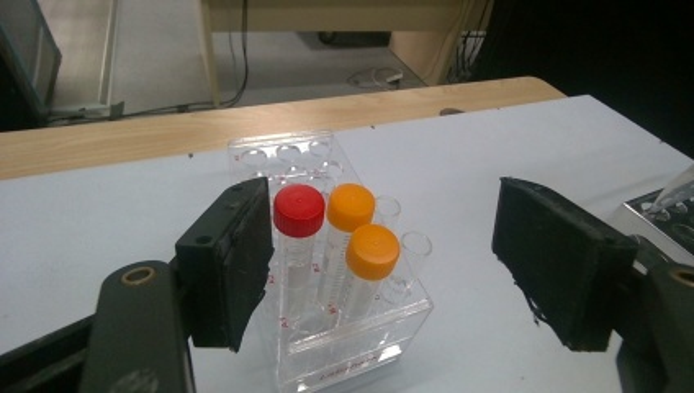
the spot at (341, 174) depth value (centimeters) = 24.4
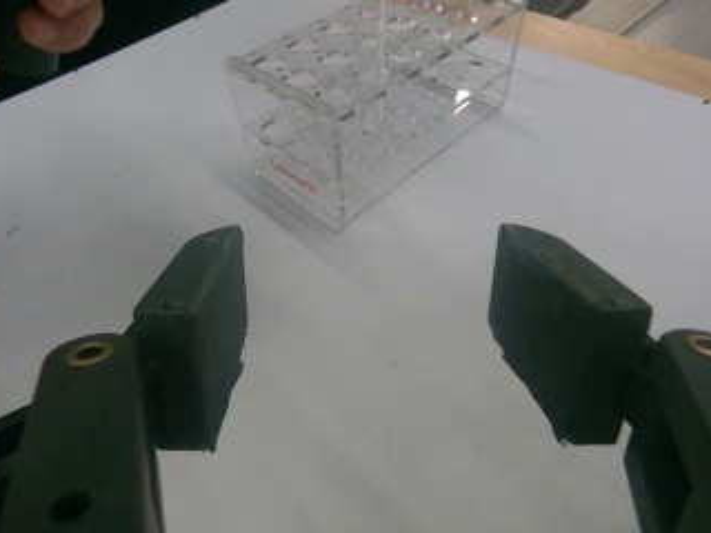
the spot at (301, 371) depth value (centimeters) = 21.0
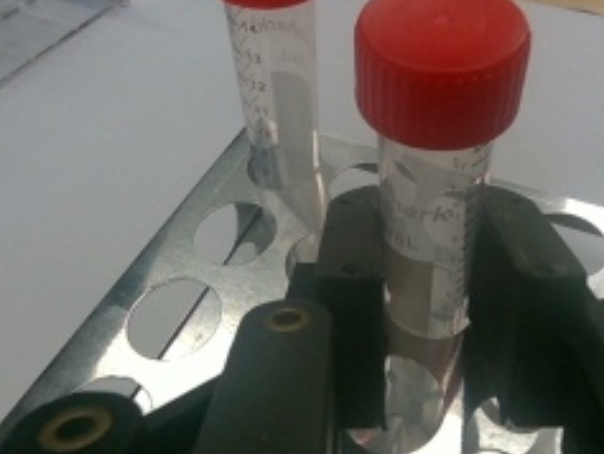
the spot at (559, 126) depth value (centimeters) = 24.4
